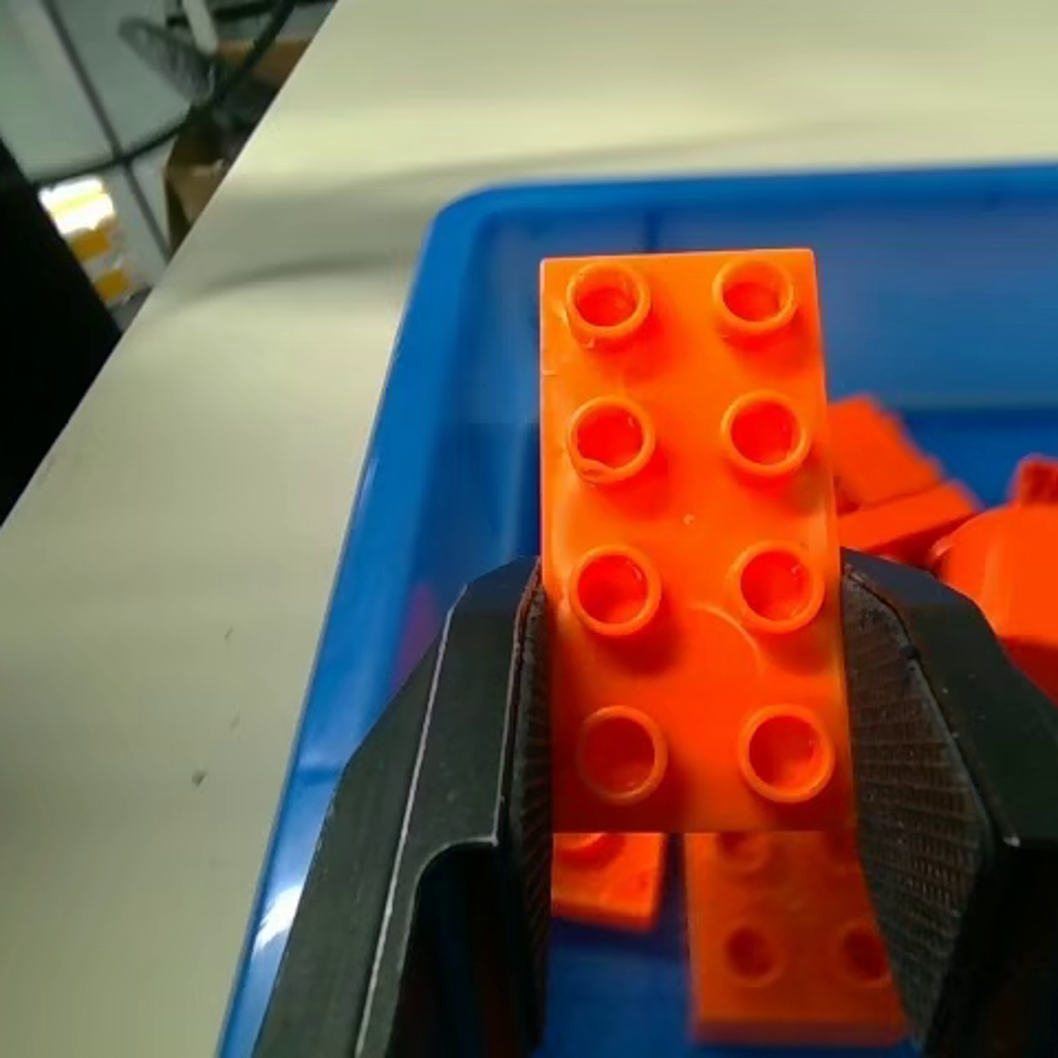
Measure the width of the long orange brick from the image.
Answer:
30 mm
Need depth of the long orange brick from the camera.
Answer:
89 mm
